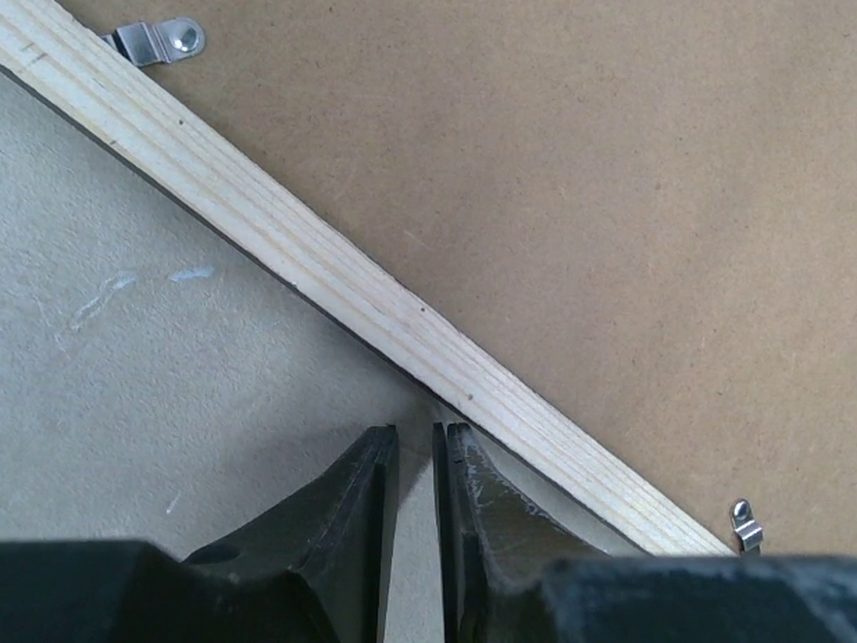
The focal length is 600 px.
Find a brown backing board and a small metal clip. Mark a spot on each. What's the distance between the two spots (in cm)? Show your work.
Brown backing board: at (693, 192), depth ≈ 16.6 cm
Small metal clip: at (170, 40), depth ≈ 12.1 cm
Offset in the image plane ≈ 12.7 cm
Depth offset = 16.6 − 12.1 = 4.5 cm
Total distance = √(offset in the image plane² + depth offset²) = √(12.7² + 4.5²) = 13.5 cm
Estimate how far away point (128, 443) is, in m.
0.130
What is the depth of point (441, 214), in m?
0.144
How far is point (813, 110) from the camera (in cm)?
17.7
